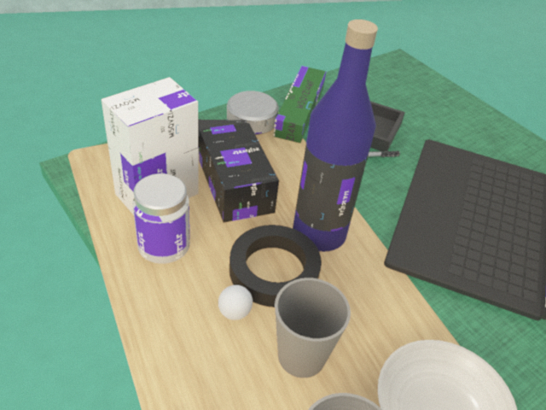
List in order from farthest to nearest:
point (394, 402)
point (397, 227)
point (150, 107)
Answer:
point (397, 227) → point (150, 107) → point (394, 402)

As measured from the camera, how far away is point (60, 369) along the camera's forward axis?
5.247ft

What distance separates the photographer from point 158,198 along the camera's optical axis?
64.4 centimetres

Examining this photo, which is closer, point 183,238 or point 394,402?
point 394,402

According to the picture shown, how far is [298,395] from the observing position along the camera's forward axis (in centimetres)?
59.3

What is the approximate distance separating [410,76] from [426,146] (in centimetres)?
24.3

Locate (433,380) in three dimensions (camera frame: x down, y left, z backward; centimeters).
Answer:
(19.4, -17.8, -61.4)

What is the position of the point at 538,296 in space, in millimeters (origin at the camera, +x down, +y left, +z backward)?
(116, -336, -704)

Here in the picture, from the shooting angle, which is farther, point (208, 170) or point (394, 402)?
point (208, 170)

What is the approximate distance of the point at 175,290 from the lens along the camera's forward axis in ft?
2.219

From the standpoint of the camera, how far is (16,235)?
1.943m

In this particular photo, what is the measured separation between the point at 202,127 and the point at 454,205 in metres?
0.395

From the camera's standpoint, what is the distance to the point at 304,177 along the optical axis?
682mm

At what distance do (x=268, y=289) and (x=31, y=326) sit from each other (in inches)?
50.74

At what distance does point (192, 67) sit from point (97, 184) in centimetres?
216.1

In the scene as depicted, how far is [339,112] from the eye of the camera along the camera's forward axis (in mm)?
605

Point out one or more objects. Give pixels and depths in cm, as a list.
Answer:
- bottle [338, 146]: 62.1 cm
- ball [235, 302]: 62.8 cm
- can [253, 110]: 90.3 cm

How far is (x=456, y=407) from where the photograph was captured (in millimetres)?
593
